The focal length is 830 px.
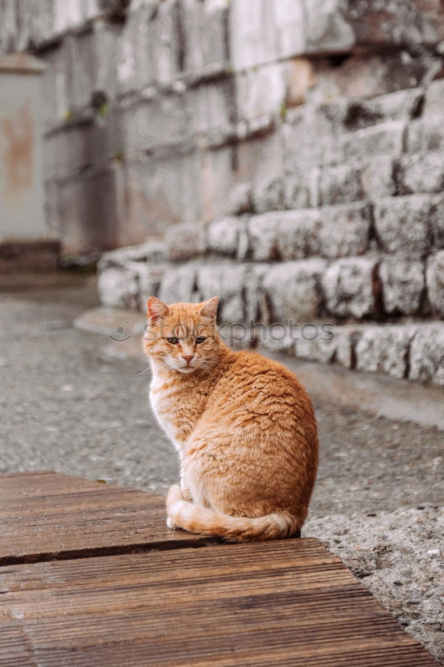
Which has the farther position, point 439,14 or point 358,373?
point 439,14

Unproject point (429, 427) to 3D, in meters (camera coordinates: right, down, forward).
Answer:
(1.01, 0.46, 4.04)

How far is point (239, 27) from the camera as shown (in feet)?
22.8

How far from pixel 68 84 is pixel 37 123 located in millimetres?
700

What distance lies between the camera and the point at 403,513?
2959 mm

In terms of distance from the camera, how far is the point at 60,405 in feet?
15.9

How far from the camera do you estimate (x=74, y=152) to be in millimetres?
10422

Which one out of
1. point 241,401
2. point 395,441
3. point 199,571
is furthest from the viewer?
point 395,441

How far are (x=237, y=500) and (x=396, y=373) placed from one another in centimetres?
230

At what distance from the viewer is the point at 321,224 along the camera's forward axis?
5.14m

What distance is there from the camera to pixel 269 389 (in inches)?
96.6

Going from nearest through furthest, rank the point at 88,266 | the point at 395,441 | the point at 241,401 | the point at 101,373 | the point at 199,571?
the point at 199,571, the point at 241,401, the point at 395,441, the point at 101,373, the point at 88,266

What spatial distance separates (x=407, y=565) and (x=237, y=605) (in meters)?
0.93

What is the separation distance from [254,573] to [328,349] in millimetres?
2909

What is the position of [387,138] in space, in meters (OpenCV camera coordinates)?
(1.02, -1.20, 5.09)

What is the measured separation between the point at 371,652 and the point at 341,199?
151 inches

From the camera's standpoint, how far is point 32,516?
2412mm

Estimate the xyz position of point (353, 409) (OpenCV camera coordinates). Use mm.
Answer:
(710, 411, 4449)

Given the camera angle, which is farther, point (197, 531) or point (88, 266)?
point (88, 266)

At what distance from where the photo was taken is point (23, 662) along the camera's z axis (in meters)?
1.62

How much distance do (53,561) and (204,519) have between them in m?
0.41

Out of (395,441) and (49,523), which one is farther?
(395,441)

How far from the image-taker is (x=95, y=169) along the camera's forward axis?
10055 millimetres
